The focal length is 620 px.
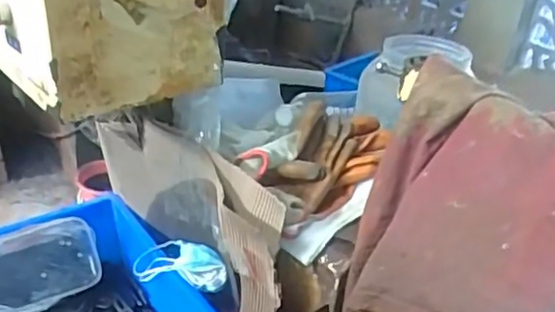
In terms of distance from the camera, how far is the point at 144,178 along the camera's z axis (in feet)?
2.904

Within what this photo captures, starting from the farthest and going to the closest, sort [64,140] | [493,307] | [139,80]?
[64,140] > [139,80] > [493,307]

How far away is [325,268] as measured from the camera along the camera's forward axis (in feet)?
2.293

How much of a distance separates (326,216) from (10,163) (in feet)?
5.974

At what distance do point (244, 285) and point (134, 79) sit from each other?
0.265 m

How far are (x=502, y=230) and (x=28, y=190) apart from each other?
2085mm

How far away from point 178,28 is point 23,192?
1.849 m

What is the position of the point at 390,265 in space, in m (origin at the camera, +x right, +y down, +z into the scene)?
(0.108, 0.104, 0.586)

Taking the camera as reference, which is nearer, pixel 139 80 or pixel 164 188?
pixel 139 80

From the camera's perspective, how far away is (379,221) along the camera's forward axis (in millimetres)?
667

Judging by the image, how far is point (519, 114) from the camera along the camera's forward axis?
1.895 feet

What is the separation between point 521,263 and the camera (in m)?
0.516

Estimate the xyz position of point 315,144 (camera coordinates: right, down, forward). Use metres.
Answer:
(0.049, -0.013, 0.799)

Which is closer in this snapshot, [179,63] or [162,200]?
[179,63]

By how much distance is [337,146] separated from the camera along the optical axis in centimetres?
79.4

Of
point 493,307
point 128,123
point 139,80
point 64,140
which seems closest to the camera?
point 493,307

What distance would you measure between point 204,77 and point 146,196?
25.7 cm

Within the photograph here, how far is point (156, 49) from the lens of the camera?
65.6 cm

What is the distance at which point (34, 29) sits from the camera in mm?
608

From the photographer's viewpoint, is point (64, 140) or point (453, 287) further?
point (64, 140)

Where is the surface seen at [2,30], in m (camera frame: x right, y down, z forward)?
(-0.281, -0.127, 0.656)

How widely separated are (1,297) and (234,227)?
16.28 inches

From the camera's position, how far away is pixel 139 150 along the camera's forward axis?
2.813 ft
